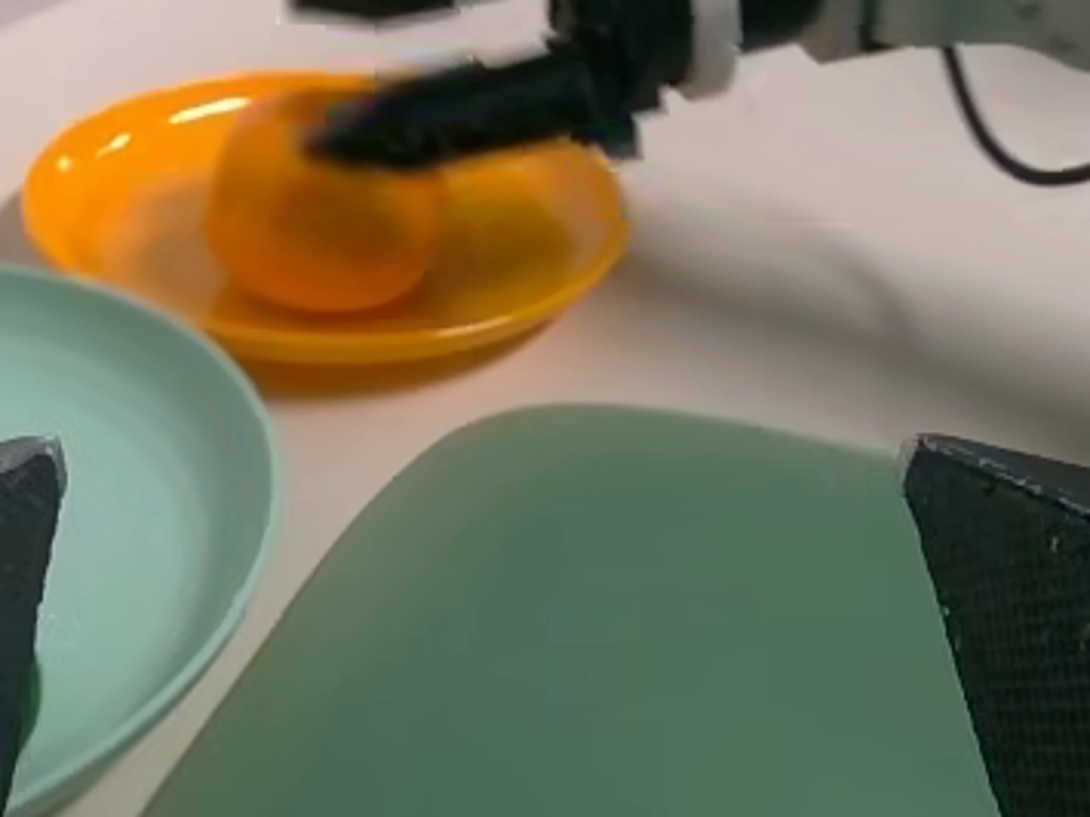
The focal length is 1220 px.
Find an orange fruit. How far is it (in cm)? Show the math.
Pixel: (317, 238)
Endpoints: (222, 148), (414, 287)
Size in the image = √((414 - 222)² + (287 - 148)²) = 237 px
Real size ≈ 7.0 cm
Distance = focal length · real size / size in the image = 1220 · 7.0 / 237 = 36.0 cm
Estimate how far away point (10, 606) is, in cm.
9.0
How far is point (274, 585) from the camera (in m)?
0.282
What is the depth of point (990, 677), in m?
0.089
